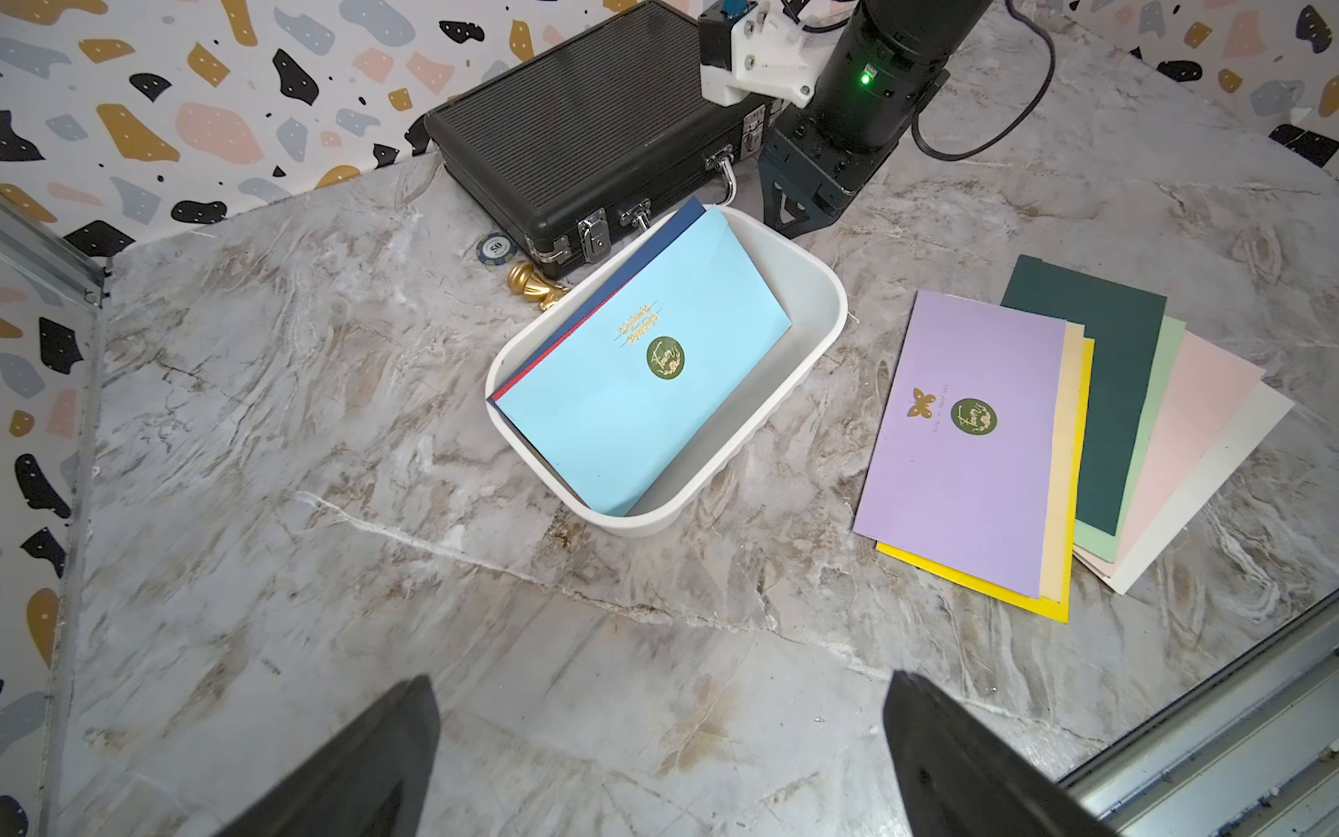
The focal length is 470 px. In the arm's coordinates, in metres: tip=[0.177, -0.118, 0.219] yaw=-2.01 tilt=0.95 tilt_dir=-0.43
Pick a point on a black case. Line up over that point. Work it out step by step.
Black case: pixel (593, 132)
Where the gripper would land: (666, 700)
Error right in the image ≈ -0.061 m
Error up in the image ≈ 0.412 m
Image right, in the arm's axes = (cos(yaw), sin(yaw)) = (cos(-2.01), sin(-2.01)) = (-0.425, -0.905)
Image up, in the arm's axes = (-sin(yaw), cos(yaw)) = (0.905, -0.425)
Move = error right × image right + error up × image up = -0.061 × (-0.425, -0.905) + 0.412 × (0.905, -0.425) = (0.399, -0.120) m
Target = tip + move = (0.177, -0.118) + (0.399, -0.120) = (0.576, -0.238) m
Distance to move = √(0.399² + (-0.120)²) = 0.417 m
Lined up already (within 0.02 m)? 0.417 ≥ 0.02, so no
